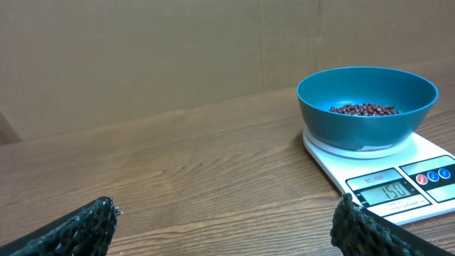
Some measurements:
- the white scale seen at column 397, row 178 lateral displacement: Right by 8.0 inches
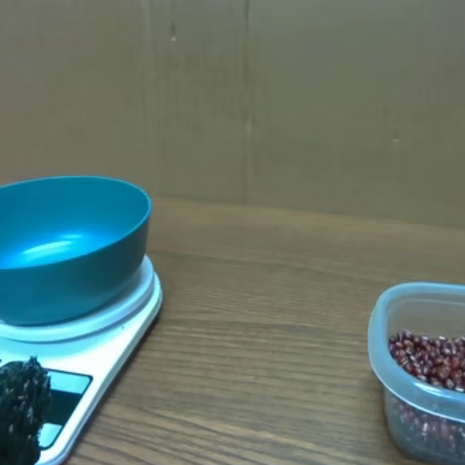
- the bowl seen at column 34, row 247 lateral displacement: Left by 8.9 inches
